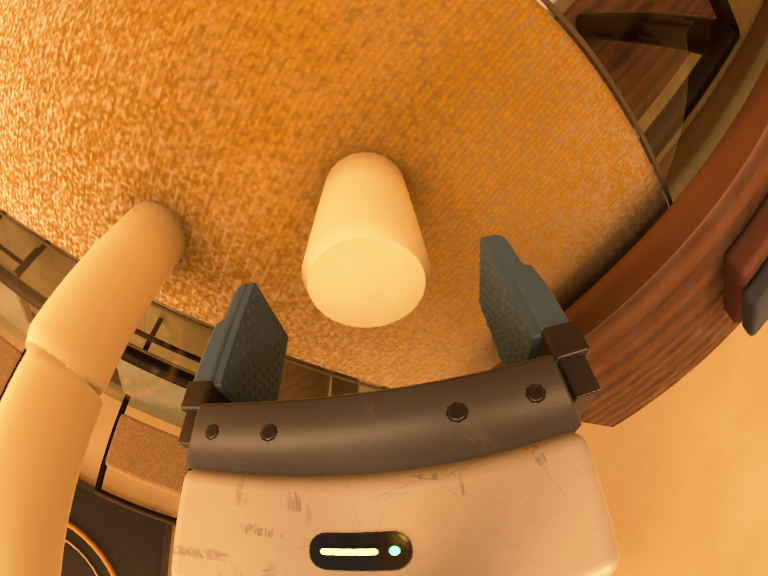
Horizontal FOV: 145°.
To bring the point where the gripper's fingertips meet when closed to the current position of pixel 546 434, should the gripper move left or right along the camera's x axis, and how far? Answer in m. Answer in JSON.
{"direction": "right", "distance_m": 0.038}

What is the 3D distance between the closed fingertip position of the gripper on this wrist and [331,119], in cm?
10.6

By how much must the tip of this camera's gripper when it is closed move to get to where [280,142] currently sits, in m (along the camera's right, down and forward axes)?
(-0.057, -0.090, 0.030)

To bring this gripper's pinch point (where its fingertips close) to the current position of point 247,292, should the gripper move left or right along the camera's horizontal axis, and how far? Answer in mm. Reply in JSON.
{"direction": "left", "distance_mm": 52}

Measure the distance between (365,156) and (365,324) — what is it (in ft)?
0.320

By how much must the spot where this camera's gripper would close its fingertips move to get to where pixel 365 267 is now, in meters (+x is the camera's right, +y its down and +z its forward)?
(-0.002, -0.010, -0.022)

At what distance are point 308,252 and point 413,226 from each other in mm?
42

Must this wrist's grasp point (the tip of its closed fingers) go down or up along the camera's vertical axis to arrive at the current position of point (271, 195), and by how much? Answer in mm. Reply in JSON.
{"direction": "up", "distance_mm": 63}

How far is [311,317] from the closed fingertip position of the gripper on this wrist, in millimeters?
144

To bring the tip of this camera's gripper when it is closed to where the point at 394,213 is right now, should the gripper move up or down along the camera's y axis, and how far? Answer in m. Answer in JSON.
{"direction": "up", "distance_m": 0.031}

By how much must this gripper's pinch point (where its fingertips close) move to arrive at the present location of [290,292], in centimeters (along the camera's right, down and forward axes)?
(-7.1, 0.2, 10.9)

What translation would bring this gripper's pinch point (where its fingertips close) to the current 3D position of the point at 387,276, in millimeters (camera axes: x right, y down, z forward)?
(6, -6, -18)

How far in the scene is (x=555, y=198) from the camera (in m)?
0.195

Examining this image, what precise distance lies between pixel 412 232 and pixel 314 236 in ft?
0.121

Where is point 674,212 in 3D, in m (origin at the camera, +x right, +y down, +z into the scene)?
(0.232, -0.060, 0.158)

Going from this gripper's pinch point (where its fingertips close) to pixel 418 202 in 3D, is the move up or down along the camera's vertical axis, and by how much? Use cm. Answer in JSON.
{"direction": "up", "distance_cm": 5.9}

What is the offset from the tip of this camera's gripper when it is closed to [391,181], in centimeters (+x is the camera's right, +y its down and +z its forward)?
(0.9, -5.4, 1.1)

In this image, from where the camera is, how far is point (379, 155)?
0.562 feet

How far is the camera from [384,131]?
16.3 centimetres

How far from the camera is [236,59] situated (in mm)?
123
